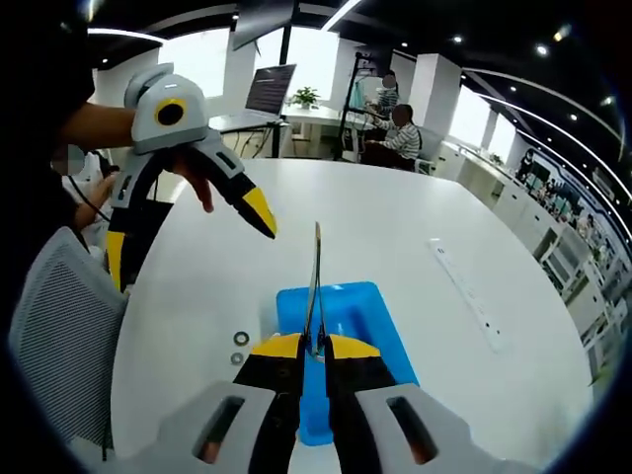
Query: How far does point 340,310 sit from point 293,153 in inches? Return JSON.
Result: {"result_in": 119.2}
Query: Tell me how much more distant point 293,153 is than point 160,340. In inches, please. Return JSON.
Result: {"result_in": 107.4}
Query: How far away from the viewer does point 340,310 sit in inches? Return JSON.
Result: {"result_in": 10.5}
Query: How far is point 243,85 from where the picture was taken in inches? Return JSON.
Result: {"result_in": 115.1}
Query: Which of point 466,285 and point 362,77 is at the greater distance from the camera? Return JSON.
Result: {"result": "point 362,77"}
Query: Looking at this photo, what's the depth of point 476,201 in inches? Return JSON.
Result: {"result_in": 29.5}
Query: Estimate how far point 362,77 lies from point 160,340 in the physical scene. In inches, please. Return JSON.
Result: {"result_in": 81.6}
